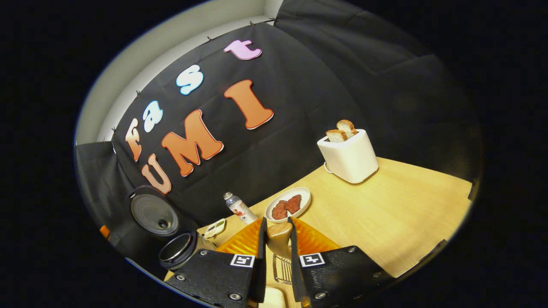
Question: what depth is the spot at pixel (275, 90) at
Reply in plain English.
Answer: It's 26 inches away.

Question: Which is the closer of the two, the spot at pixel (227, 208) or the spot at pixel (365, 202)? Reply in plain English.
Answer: The spot at pixel (365, 202) is closer to the camera.

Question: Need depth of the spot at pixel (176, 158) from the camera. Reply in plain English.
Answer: Close to 26 inches.

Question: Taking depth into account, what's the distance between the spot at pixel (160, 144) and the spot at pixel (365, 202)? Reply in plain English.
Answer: About 42 inches.

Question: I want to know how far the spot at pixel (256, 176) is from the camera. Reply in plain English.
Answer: The depth is 29 inches.

